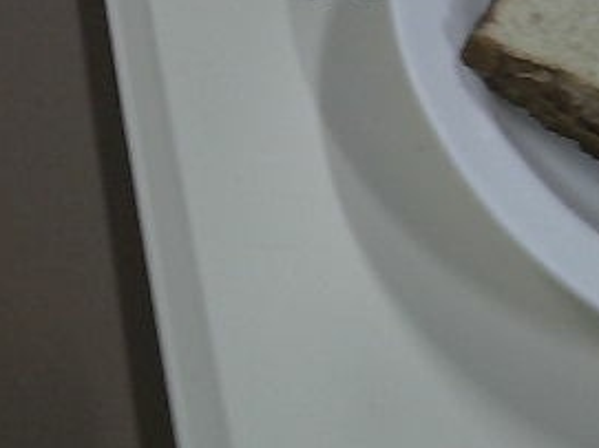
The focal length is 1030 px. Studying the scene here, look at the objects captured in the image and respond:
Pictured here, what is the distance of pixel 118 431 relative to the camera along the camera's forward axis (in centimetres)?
26.4

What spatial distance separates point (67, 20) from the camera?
306 millimetres

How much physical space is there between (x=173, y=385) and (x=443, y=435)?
0.252ft

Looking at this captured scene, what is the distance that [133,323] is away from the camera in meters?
0.276

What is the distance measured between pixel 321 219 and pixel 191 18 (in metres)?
0.077

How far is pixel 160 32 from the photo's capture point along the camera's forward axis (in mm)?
313

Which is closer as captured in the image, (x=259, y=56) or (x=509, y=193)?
(x=509, y=193)

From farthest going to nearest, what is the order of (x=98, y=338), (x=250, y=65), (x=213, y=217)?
(x=250, y=65)
(x=213, y=217)
(x=98, y=338)

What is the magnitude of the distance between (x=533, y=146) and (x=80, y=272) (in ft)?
0.468

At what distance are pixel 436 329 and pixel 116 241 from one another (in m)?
0.094

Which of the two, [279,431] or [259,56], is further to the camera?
[259,56]

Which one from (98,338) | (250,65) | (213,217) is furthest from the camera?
(250,65)

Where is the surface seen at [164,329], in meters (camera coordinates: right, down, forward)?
(-0.034, 0.027, 0.265)

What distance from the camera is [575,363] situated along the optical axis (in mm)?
304

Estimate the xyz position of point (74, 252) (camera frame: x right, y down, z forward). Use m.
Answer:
(-0.061, 0.008, 0.279)

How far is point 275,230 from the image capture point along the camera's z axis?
11.68 inches

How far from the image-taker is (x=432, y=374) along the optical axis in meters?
0.291

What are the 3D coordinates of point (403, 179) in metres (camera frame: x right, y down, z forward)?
(0.032, -0.014, 0.314)

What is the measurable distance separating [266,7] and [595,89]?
0.106 m

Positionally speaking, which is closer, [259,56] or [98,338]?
[98,338]

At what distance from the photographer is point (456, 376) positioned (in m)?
0.293

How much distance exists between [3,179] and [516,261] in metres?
0.152

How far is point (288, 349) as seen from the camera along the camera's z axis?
0.283 metres
